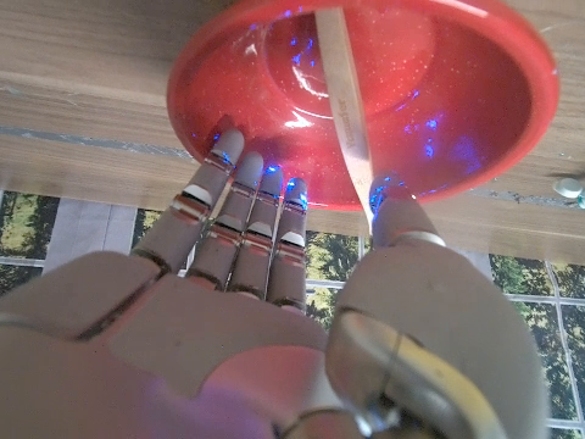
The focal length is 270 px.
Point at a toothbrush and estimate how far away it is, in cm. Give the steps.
Location: (344, 104)
Edges: (334, 122), (364, 116)
Span in the image = sqrt((364 - 334)**2 + (122 - 116)**2) = 31 px
Actual span ~ 1.5 cm
Distance from the camera = focal length * actual span / span in the image = 270 * 1.5 / 31 = 13.1 cm
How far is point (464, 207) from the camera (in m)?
0.330
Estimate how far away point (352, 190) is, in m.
0.202
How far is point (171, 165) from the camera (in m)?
0.312
